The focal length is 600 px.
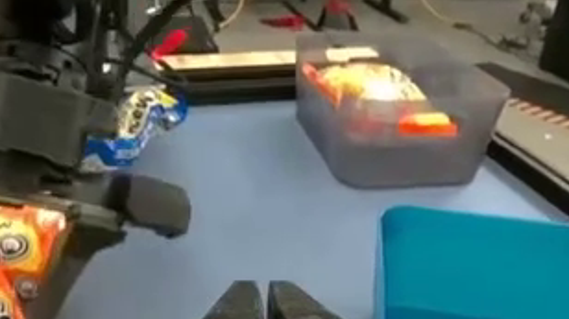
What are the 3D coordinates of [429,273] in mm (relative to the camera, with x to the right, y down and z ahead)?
(83, 67, 360)

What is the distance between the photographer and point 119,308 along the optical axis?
1.139 feet

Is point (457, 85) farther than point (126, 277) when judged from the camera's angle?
Yes

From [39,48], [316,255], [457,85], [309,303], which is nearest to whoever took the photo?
[309,303]

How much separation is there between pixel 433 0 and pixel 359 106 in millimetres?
4589

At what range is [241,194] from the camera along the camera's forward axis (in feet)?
1.583

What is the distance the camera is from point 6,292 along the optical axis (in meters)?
0.301

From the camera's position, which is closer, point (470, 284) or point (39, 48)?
point (39, 48)

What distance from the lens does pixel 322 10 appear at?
13.470 feet

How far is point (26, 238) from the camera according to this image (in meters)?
0.348

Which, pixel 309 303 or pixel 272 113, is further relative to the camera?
pixel 272 113

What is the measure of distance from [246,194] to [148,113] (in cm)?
10.7

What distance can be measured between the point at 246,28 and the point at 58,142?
3503 millimetres

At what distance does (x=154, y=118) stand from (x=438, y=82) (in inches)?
10.89

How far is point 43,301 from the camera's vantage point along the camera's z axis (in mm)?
285

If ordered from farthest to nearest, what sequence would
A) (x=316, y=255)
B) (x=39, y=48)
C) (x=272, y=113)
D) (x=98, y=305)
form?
(x=272, y=113), (x=316, y=255), (x=98, y=305), (x=39, y=48)

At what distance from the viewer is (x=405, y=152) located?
493 mm

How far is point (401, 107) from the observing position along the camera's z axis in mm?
473

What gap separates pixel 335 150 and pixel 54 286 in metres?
0.273

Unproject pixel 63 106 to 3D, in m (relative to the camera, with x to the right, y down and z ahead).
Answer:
(-0.093, -0.023, 0.249)

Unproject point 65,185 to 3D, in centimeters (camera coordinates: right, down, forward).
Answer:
(-11.0, 1.3, 29.6)

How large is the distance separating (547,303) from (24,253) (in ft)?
0.998

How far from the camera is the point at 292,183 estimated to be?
19.89 inches
